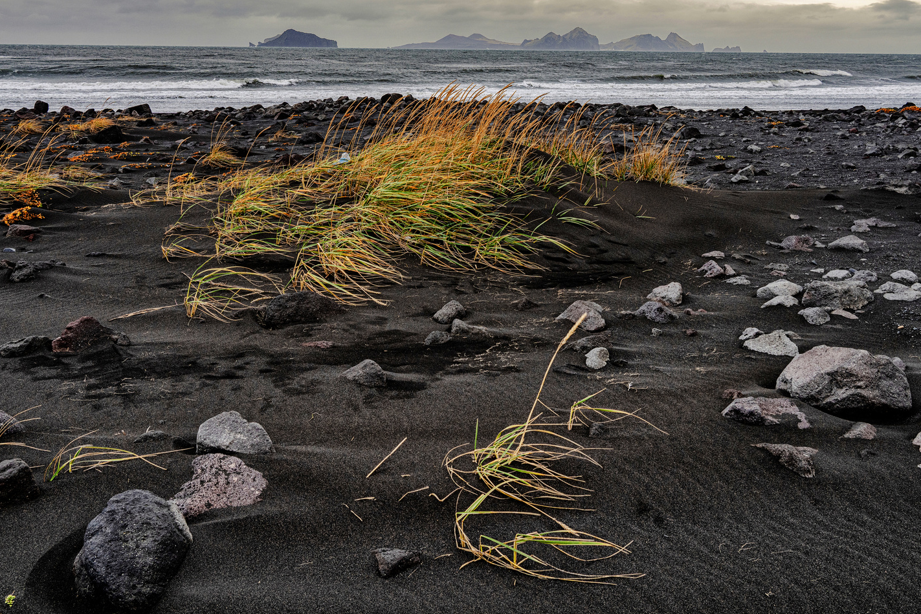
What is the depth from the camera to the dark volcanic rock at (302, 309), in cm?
274.6
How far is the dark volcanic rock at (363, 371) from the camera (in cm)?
218.9
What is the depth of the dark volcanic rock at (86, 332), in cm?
235.0
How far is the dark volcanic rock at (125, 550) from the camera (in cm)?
127.0
